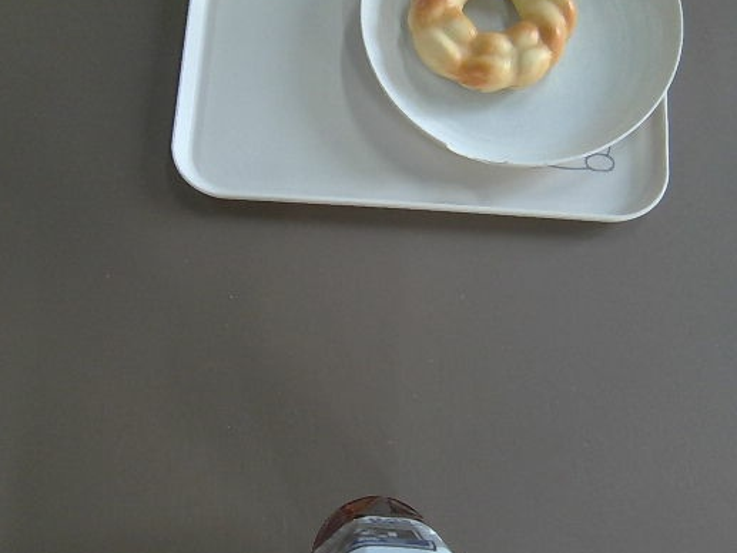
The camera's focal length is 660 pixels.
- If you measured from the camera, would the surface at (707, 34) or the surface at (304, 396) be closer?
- the surface at (304, 396)
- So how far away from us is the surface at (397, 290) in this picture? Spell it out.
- four hundred five millimetres
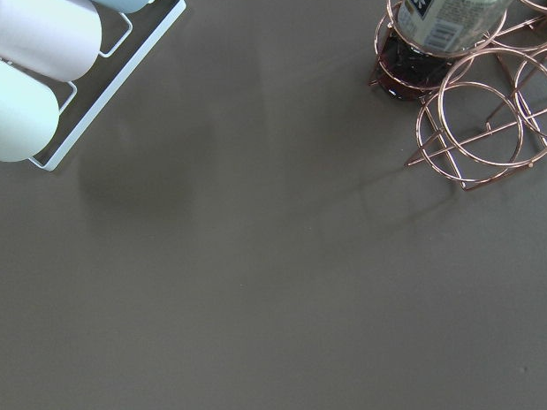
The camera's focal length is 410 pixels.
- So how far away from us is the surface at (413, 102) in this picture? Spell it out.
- four hundred thirteen millimetres
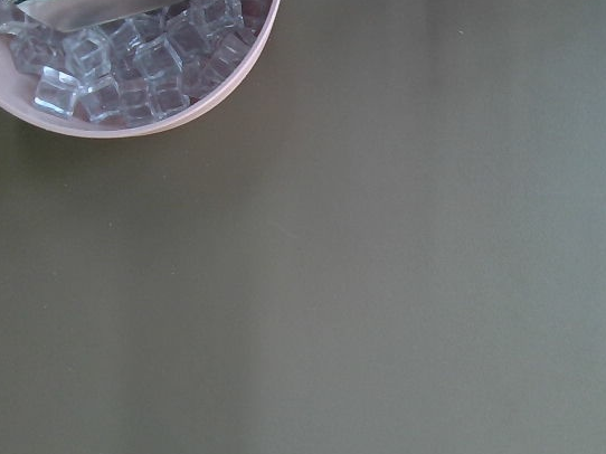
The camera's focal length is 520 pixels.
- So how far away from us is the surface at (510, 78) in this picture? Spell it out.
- three hundred sixty-two millimetres
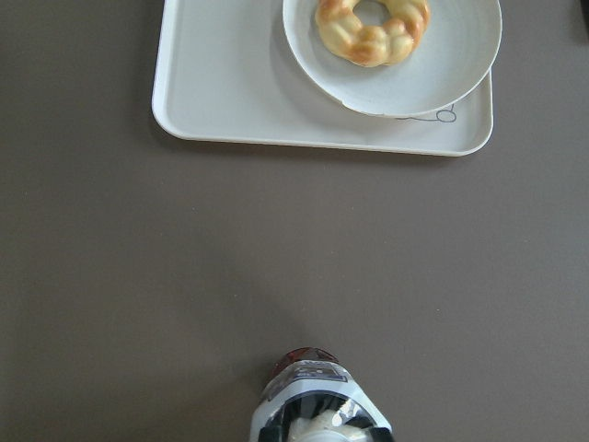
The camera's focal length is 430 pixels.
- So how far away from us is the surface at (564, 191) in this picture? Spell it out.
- three hundred eighty-nine millimetres
